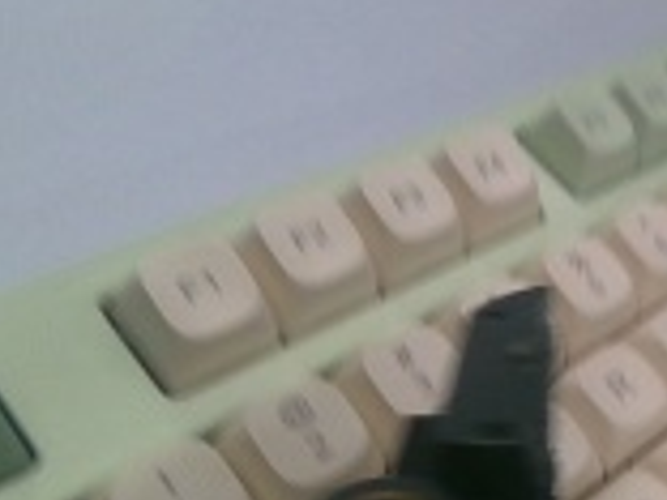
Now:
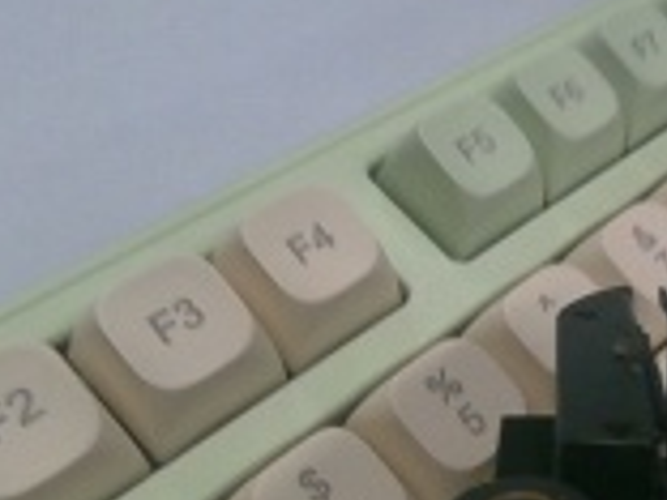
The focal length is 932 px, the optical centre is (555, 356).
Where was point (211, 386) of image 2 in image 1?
[427, 244]
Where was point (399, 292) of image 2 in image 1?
[537, 214]
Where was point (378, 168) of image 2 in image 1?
[521, 132]
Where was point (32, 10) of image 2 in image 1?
[237, 23]
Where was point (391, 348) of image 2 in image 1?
[535, 245]
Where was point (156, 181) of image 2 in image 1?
[332, 148]
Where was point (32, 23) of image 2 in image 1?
[237, 32]
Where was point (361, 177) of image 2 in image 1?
[512, 136]
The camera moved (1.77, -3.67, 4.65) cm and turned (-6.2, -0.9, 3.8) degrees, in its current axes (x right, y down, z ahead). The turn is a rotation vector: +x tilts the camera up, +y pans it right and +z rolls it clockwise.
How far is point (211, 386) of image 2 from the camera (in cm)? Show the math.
Match in image 1: (427, 244)
Lens distortion: small
Without the rotation = (427, 244) rotated by (6.2, 0.9, -3.8) degrees = (429, 149)
Shift in y = 149 - 386 = -237 px
Pixels from centre = 149 - 356 = -207 px
Depth = (focal length · move down - pixels from centre · move ahead) / shift = (932 · (-3.67) - (-207) · 4.65) / (-237) = (-3420.44 - (-962.55)) / (-237) = -2457.89 / (-237) = 10.4 cm
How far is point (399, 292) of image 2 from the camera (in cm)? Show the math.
Match in image 1: (537, 214)
Lens distortion: small
Without the rotation = (537, 214) rotated by (6.2, 0.9, -3.8) degrees = (538, 110)
Shift in y = 110 - 292 = -182 px
Pixels from centre = 110 - 356 = -246 px
Depth = (focal length · move down - pixels from centre · move ahead) / shift = (932 · (-3.67) - (-246) · 4.65) / (-182) = (-3420.44 - (-1143.9)) / (-182) = -2276.54 / (-182) = 12.5 cm
